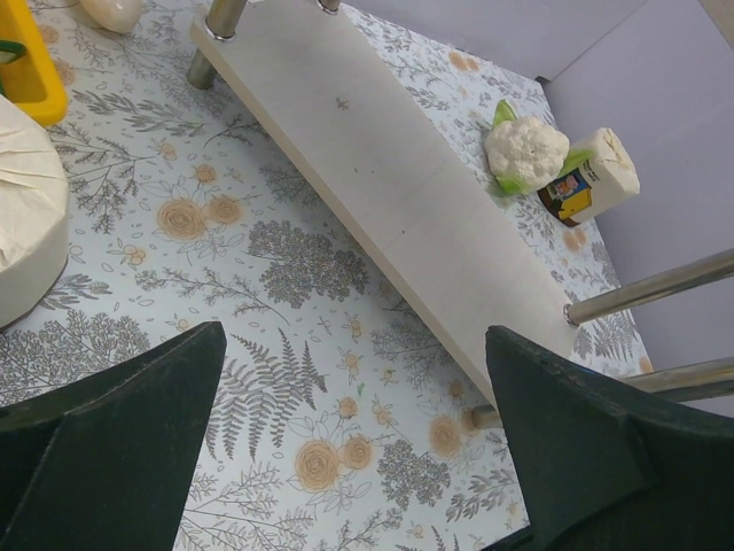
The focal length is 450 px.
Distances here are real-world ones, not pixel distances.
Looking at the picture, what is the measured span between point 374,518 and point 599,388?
0.348 m

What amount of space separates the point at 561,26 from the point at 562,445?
0.921 m

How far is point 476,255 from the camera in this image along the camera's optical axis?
1.580 ft

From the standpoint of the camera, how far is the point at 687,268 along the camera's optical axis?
0.432m

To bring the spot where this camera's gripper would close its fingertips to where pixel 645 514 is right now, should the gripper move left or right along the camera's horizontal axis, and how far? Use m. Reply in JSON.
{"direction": "right", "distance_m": 0.045}

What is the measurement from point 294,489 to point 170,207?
0.256 metres

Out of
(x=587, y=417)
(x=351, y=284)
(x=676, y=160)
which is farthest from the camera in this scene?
(x=676, y=160)

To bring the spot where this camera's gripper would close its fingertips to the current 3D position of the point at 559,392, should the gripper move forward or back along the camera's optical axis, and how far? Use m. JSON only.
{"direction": "back", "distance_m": 0.055}

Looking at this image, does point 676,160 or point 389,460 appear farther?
point 676,160

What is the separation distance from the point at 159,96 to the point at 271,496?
1.200 feet

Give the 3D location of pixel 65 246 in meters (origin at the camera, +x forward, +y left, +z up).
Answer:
(0.285, 0.187, 0.021)

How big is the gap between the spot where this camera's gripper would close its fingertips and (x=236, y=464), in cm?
24.4

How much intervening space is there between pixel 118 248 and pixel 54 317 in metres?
0.069

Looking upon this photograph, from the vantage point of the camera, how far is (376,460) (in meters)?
0.404

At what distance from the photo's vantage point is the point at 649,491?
0.214 feet

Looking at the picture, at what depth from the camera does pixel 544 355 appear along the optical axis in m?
0.111

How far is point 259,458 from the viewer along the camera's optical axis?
1.150 ft

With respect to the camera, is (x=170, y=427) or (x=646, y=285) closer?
(x=170, y=427)

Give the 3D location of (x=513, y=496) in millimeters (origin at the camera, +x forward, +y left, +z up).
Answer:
(476, -166, -231)

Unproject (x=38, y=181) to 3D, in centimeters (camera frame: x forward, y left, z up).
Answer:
(23.2, 16.7, 5.1)

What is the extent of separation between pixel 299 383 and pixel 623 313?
2.001 feet

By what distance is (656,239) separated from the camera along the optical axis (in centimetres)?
77.0

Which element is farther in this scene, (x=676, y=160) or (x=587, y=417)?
(x=676, y=160)

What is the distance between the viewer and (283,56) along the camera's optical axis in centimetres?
43.3

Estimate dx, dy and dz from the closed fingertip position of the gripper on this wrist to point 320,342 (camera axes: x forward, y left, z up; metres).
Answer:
(0.267, 0.033, -0.040)

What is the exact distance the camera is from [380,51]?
0.641m

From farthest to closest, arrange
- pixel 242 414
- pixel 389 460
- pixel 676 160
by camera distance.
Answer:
pixel 676 160, pixel 389 460, pixel 242 414
